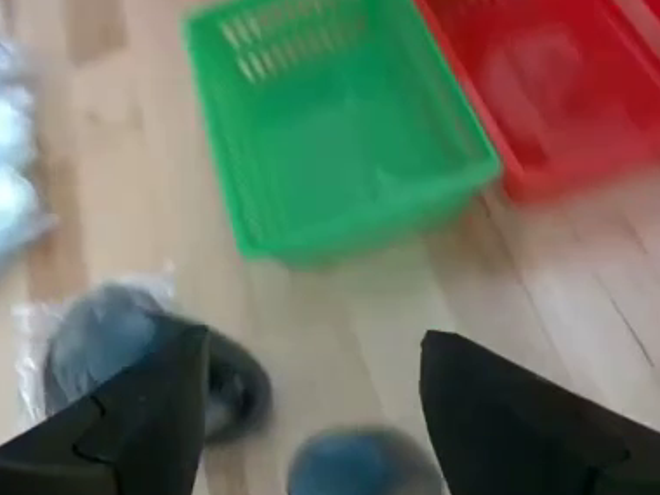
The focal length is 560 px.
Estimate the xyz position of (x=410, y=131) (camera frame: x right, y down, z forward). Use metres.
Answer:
(0.042, -0.062, 0.307)

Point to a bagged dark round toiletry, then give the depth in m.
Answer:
(343,485), 0.146 m

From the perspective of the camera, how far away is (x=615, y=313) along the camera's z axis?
25.6 centimetres

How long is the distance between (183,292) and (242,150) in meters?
0.082

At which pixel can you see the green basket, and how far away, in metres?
(334,110), 0.321 metres

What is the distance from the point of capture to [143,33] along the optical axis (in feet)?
1.237

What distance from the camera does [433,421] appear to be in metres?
0.101

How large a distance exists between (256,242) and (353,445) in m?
0.118

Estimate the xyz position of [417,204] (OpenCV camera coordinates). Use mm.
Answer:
(34, -17, 232)

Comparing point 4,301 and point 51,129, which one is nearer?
point 4,301

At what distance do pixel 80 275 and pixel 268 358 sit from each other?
12.5 centimetres

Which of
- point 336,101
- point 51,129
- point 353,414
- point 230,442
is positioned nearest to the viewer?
point 230,442

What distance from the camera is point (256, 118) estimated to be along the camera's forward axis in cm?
33.0

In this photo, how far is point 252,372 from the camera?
0.229 metres

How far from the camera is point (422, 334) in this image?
10.47 inches

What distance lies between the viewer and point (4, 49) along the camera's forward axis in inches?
14.13

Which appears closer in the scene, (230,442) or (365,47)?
(230,442)

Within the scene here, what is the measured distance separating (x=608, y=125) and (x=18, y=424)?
0.337 meters

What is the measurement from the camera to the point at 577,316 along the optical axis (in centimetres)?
25.8
